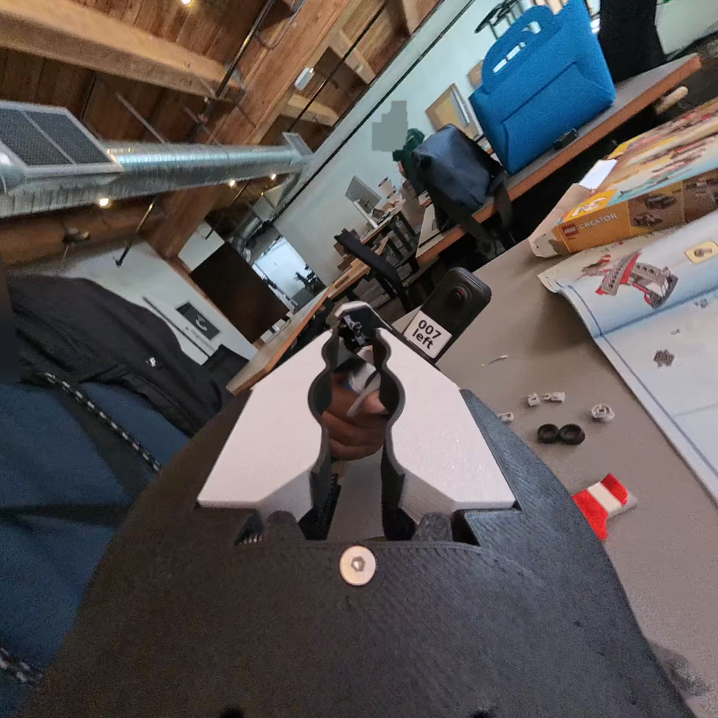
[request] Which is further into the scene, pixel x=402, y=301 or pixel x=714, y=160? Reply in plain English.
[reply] In terms of distance to the camera, between pixel x=402, y=301 and pixel x=714, y=160 the larger belongs to pixel x=402, y=301.
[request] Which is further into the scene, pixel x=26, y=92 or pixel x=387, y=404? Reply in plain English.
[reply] In terms of distance to the camera, between pixel x=26, y=92 and pixel x=387, y=404 the larger belongs to pixel x=26, y=92.
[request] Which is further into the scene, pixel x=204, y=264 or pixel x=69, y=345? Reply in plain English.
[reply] In terms of distance to the camera, between pixel x=204, y=264 and pixel x=69, y=345 the larger belongs to pixel x=204, y=264.
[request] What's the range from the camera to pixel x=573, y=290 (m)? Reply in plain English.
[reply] The depth of pixel x=573, y=290 is 0.265 meters.
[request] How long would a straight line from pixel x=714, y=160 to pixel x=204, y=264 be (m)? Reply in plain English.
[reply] The estimated distance from pixel x=204, y=264 to pixel x=714, y=160 is 2.615 meters.
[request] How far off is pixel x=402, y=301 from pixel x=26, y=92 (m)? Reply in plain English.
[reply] The distance separating pixel x=26, y=92 and pixel x=402, y=301 is roughly 3.597 meters.
